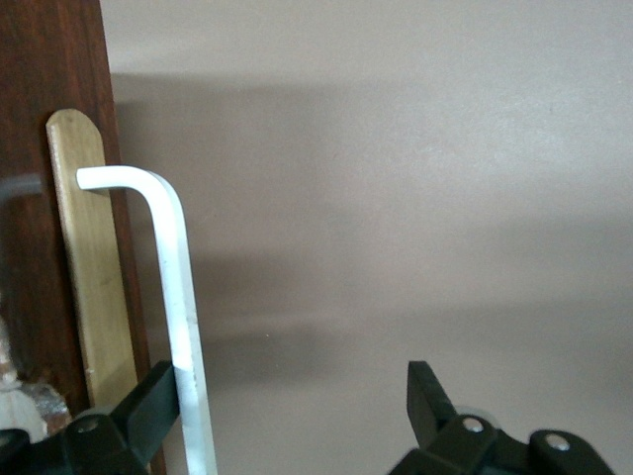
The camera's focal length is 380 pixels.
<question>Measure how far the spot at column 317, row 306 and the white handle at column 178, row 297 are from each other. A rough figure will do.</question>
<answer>16 cm</answer>
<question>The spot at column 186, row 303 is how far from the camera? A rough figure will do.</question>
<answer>14 cm</answer>
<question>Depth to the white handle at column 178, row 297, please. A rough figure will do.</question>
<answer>14 cm</answer>
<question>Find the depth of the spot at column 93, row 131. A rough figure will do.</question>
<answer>15 cm</answer>
